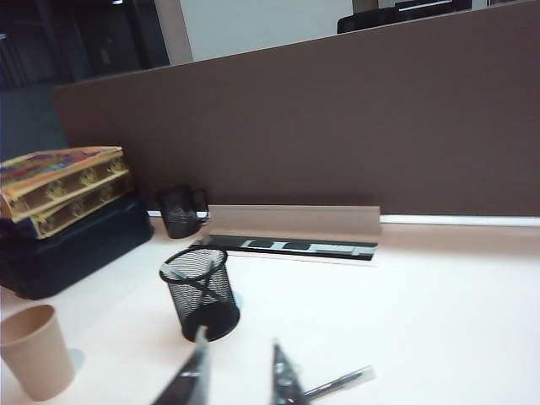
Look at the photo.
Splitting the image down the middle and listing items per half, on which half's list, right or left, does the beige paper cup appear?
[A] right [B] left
[B]
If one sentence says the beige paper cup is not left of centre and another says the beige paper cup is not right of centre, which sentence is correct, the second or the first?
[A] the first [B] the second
[B]
